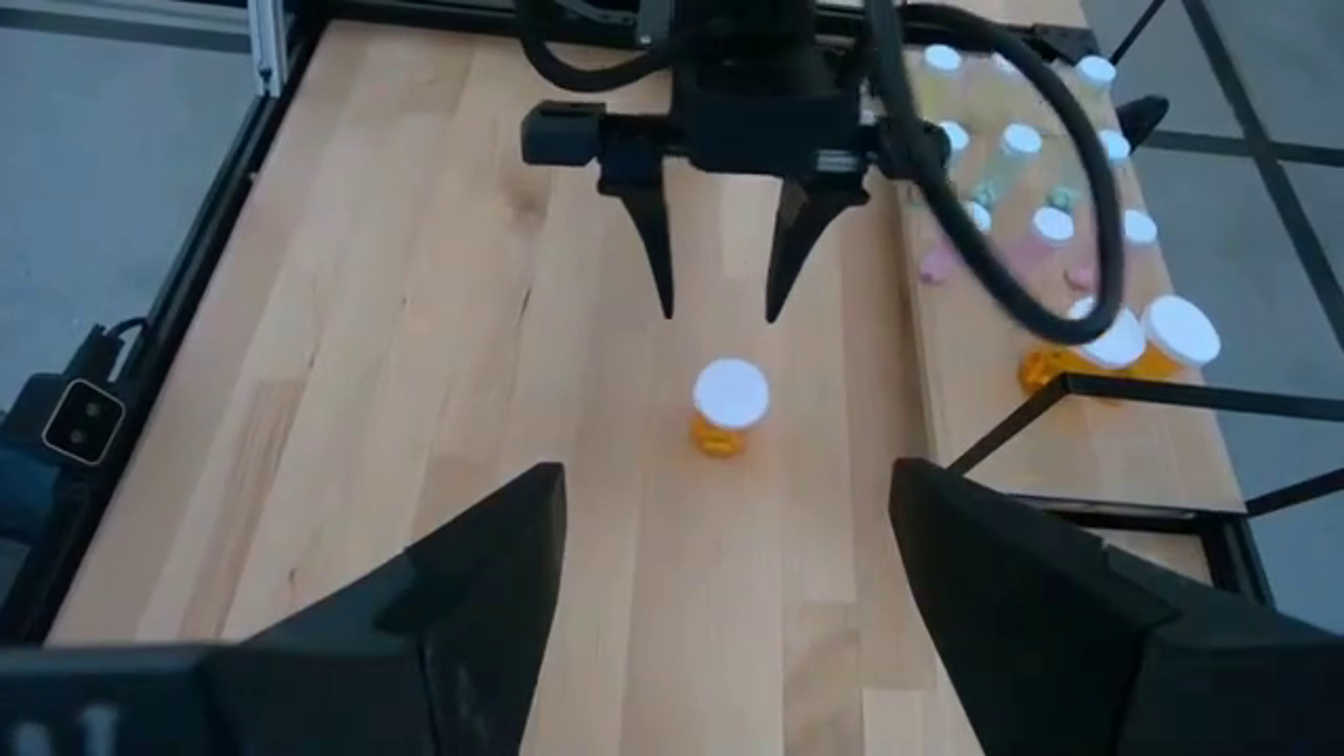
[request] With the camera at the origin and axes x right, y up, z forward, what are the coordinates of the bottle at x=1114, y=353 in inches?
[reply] (10.1, 0.5, 15.3)
